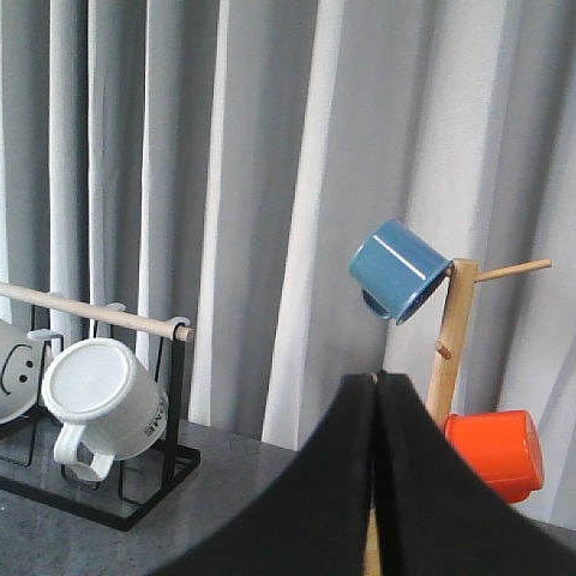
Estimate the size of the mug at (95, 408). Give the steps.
Actual size ≈ 11.5 cm
Edge pixels: (56, 359), (133, 456)
Size in pixels = √((133 − 56)² + (456 − 359)²) = 124 px
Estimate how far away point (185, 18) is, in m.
0.69
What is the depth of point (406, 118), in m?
0.65
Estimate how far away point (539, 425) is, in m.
0.61
